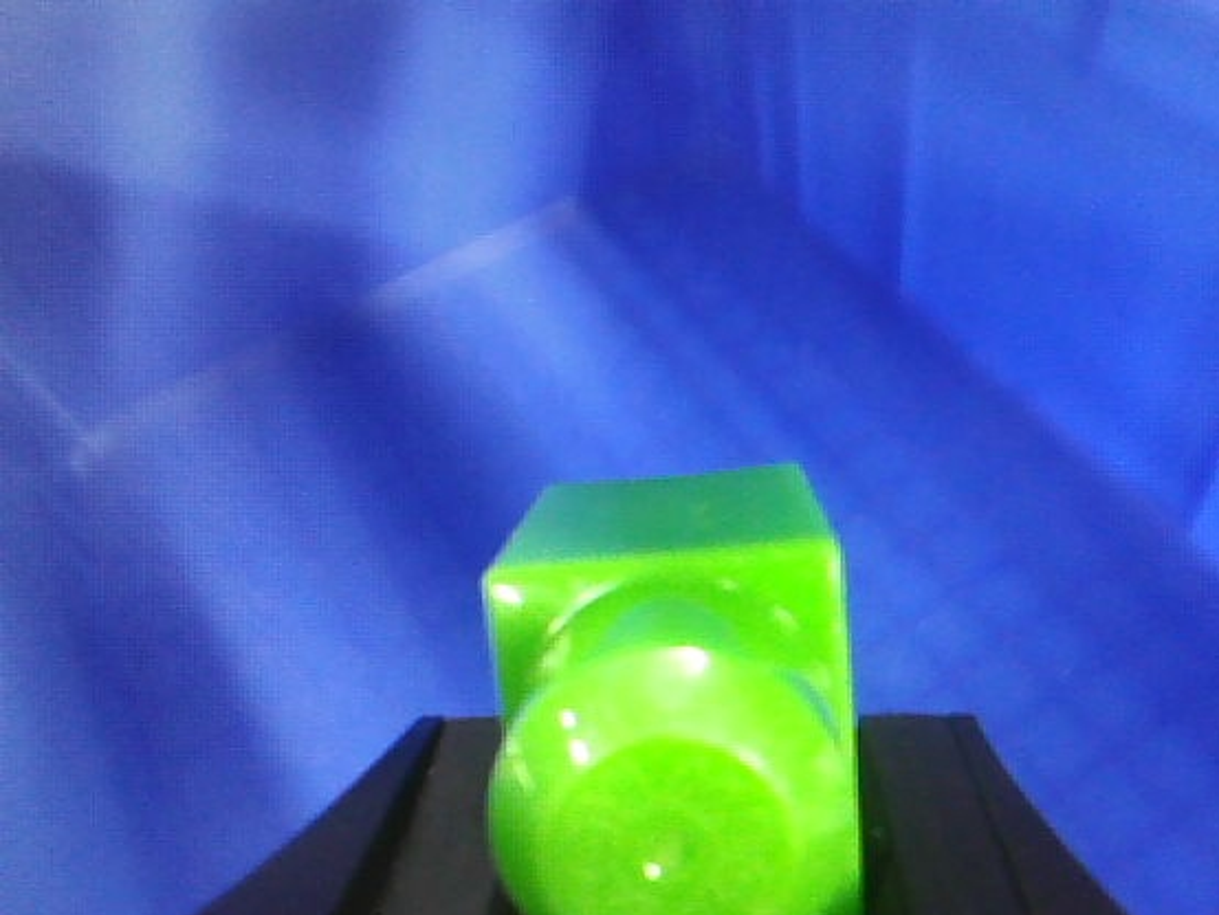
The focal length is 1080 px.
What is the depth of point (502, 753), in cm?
8.8
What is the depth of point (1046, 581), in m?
0.339
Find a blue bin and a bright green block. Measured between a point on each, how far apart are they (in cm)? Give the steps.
Blue bin: pixel (359, 273), depth ~ 44.1 cm
Bright green block: pixel (676, 830), depth ~ 8.4 cm
Gap across the image ~ 17.0 cm
Depth gap = 44.1 - 8.4 = 35.7 cm
Distance = sqrt(gap across the image**2 + depth gap**2) = sqrt(17.0**2 + 35.7**2) = 39.5 cm
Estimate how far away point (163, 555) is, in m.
0.401
